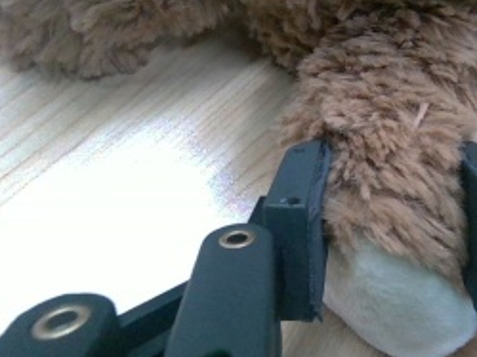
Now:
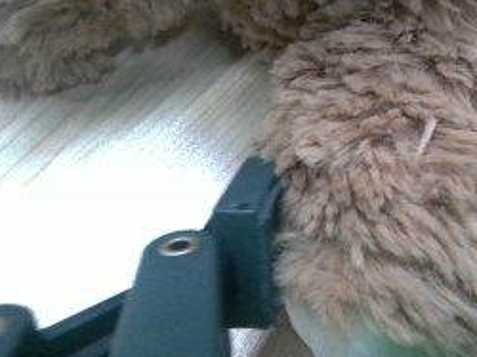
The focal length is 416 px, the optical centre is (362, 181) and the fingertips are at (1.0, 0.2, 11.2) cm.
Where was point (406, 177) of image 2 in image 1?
[405, 137]
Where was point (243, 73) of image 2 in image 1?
[256, 74]
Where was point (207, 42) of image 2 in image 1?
[224, 48]
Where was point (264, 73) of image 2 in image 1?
[277, 74]
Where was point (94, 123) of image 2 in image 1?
[125, 107]
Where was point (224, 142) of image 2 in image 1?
[240, 131]
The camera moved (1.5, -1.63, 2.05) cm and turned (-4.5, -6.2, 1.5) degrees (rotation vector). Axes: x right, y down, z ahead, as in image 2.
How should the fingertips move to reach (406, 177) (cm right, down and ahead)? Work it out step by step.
In image 1: (405, 137)
Lens distortion: small
Without the rotation = (405, 137) rotated by (4.5, 6.2, -1.5) degrees = (450, 101)
Disparity in y = 101 - 177 = -76 px
Pixels from centre = 101 - 181 = -80 px
Depth = (focal length * move down - pixels from centre * move ahead) / disparity = (416 * (-1.63) - (-80) * 2.05) / (-76) = (-678.08 - (-164)) / (-76) = -514.08 / (-76) = 6.8 cm
Right of the camera = (x - centre x) * depth / focal length = (406 - 362) * 6.8 / 416 = 0.7 cm
Down from the camera = (y - centre y) * depth / focal length = (177 - 181) * 6.8 / 416 = -0.1 cm
Offset = (right, down, depth) - fingertips = (0.7, -0.1, 6.8) - (1.0, 0.2, 11.2) = (-0.3, -0.3, -4.4) cm
Is that point where the fingertips would close? maybe
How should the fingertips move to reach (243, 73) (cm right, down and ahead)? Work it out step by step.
In image 1: (256, 74)
Lens distortion: small
Without the rotation = (256, 74) rotated by (4.5, 6.2, -1.5) degrees = (298, 43)
Disparity in x = 298 - 243 = 55 px
Pixels from centre = 298 - 362 = -64 px
Depth = (focal length * move right - pixels from centre * move ahead) / disparity = (416 * 1.5 - (-64) * 2.05) / 55 = (624 - (-131.2)) / 55 = 755.2 / 55 = 13.7 cm
Right of the camera = (x - centre x) * depth / focal length = (243 - 362) * 13.7 / 416 = -3.9 cm
Down from the camera = (y - centre y) * depth / focal length = (73 - 181) * 13.7 / 416 = -3.6 cm
Offset = (right, down, depth) - fingertips = (-3.9, -3.6, 13.7) - (1.0, 0.2, 11.2) = (-4.9, -3.8, 2.5) cm
Is that point where the fingertips would close? no
